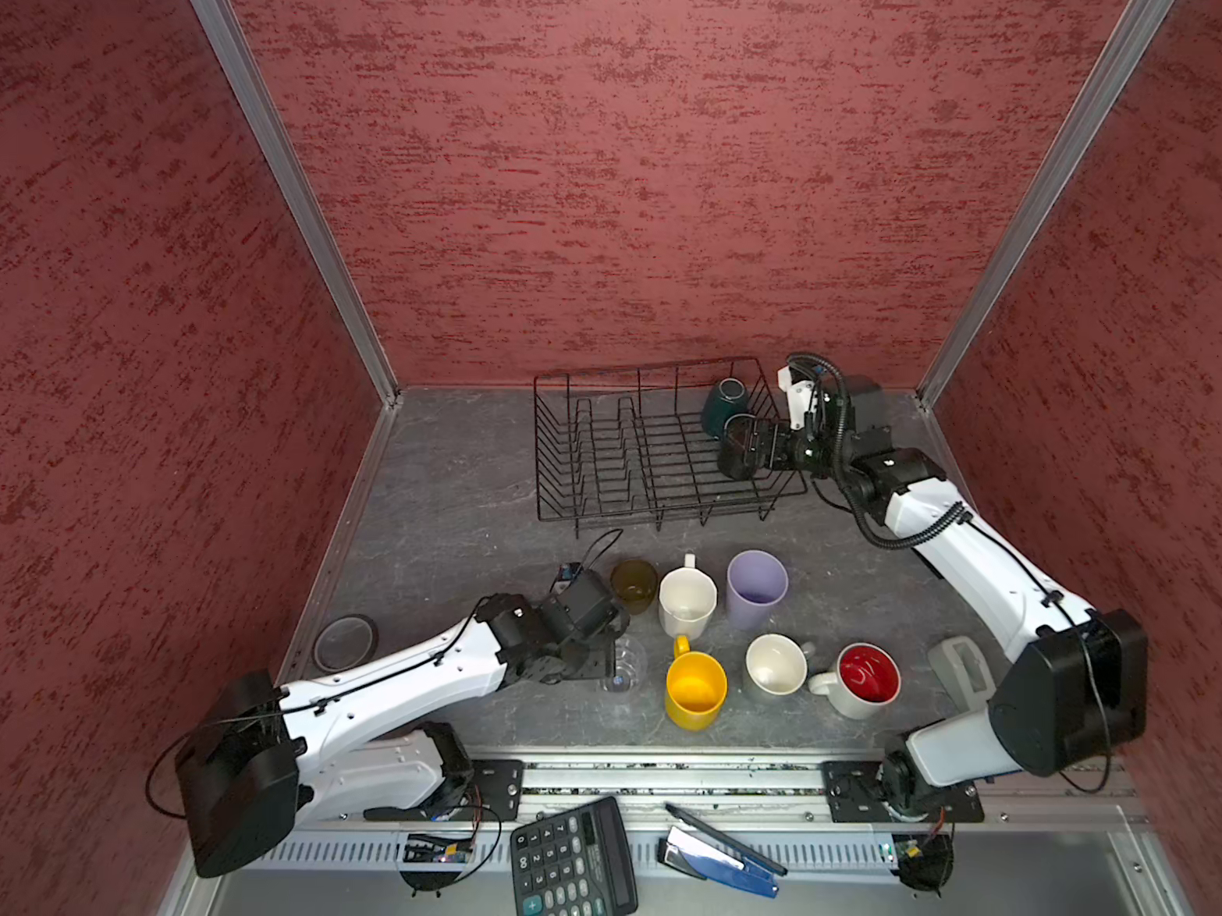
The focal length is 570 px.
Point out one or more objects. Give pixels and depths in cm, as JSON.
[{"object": "dark green ceramic mug", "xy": [730, 398], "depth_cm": 105.0}, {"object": "lilac plastic cup", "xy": [759, 579], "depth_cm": 85.4}, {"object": "blue black stapler", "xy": [688, 846], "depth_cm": 70.1}, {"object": "cream white mug", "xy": [773, 662], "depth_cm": 82.7}, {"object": "white ceramic mug", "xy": [687, 594], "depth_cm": 87.7}, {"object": "black calculator", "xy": [576, 860], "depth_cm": 68.7}]
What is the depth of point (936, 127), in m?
0.857
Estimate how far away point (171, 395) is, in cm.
68.1
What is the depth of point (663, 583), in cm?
83.4
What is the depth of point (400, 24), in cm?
75.1
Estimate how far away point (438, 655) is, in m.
0.510
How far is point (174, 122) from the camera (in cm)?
69.1
